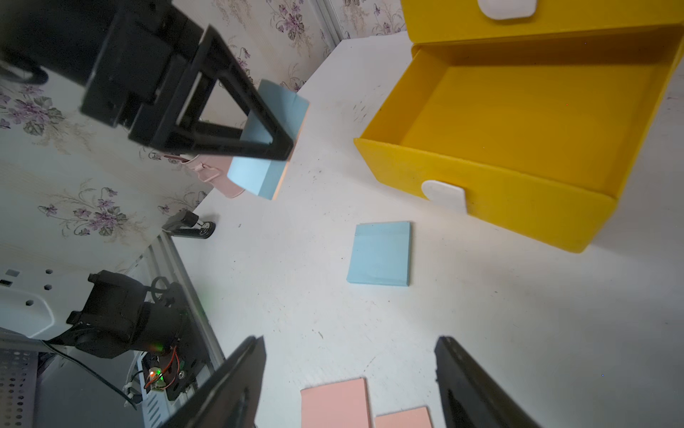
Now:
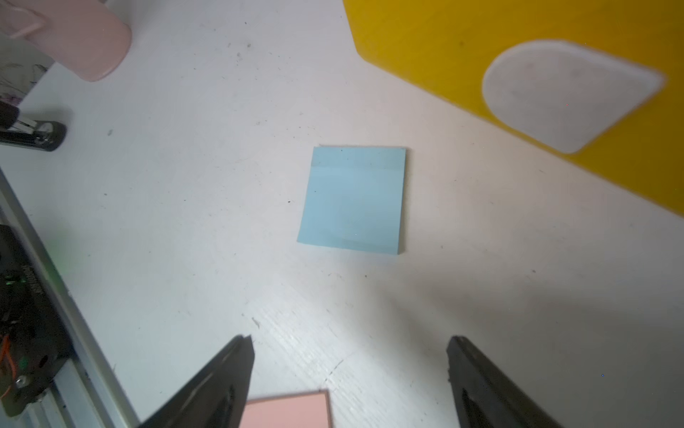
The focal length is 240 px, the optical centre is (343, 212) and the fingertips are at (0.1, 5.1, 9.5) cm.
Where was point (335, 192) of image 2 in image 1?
[369, 250]
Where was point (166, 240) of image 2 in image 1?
[268, 286]
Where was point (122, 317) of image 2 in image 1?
[239, 335]
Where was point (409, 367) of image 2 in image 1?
[418, 359]
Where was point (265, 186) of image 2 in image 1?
[327, 249]
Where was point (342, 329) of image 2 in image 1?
[374, 336]
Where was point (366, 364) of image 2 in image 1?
[390, 359]
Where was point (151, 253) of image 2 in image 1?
[259, 295]
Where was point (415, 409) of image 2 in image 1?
[423, 389]
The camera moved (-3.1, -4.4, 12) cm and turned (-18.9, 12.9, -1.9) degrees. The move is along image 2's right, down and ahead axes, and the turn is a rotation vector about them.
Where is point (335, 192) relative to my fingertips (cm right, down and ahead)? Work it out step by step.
Same point in image 1: (369, 250)
Lens distortion: small, but non-square pixels can throw off triangulation
Depth ≈ 19.5 cm
Right of the camera = (x − centre x) × depth ÷ focal length = (335 − 343) × 19.5 ÷ 240 = -0.7 cm
Down from the camera = (y − centre y) × depth ÷ focal length = (192 − 212) × 19.5 ÷ 240 = -1.6 cm
Offset = (right, down, depth) − fingertips = (-0.7, -1.6, 19.5) − (0.1, 5.1, 9.5) = (-0.8, -6.7, 10.0) cm
If I closed now, would that point be between the fingertips? no
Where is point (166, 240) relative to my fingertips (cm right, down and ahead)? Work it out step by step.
Same point in image 1: (268, 286)
Lens distortion: small
Without the rotation = (268, 286) rotated by (18.9, -12.9, 1.9) degrees = (207, 204)
Shift in x = 207 − 166 = 41 px
Pixels from centre = 207 − 343 = -136 px
Depth = (focal length × move right − pixels from centre × move ahead) ÷ shift = (240 × (-3.1) − (-136) × 12) ÷ 41 = (-744 − (-1632)) ÷ 41 = 888 ÷ 41 = 21.7 cm
Right of the camera = (x − centre x) × depth ÷ focal length = (166 − 343) × 21.7 ÷ 240 = -16.0 cm
Down from the camera = (y − centre y) × depth ÷ focal length = (240 − 212) × 21.7 ÷ 240 = 2.5 cm
Offset = (right, down, depth) − fingertips = (-16.0, 2.5, 21.7) − (0.1, 5.1, 9.5) = (-16.1, -2.6, 12.2) cm
If I closed now, would that point be between the fingertips? no
